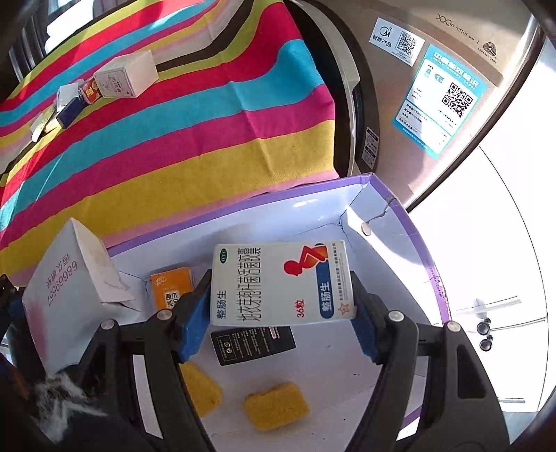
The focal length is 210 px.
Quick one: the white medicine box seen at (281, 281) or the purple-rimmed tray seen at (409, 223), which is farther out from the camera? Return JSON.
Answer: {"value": "purple-rimmed tray"}
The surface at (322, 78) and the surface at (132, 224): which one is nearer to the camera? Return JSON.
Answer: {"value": "surface at (132, 224)"}
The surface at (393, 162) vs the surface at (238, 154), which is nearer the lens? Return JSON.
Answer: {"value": "surface at (238, 154)"}
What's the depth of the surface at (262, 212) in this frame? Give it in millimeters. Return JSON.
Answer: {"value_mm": 197}
